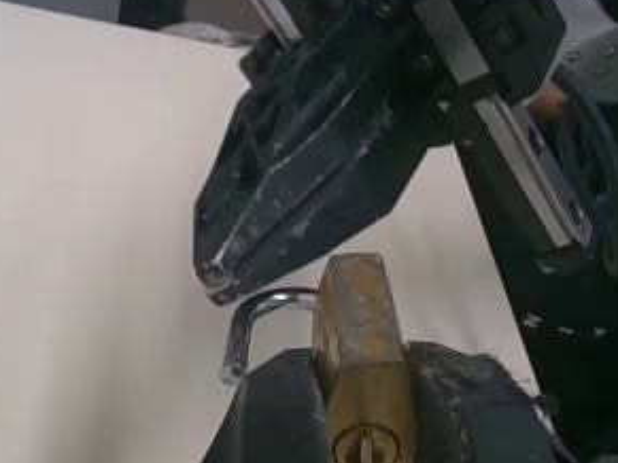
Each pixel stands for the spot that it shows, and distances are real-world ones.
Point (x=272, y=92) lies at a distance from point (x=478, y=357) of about 8 centimeters.
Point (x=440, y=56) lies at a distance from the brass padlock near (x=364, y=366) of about 9 centimeters.
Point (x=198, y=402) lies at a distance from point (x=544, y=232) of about 16 centimeters.
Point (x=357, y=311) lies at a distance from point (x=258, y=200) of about 4 centimeters.
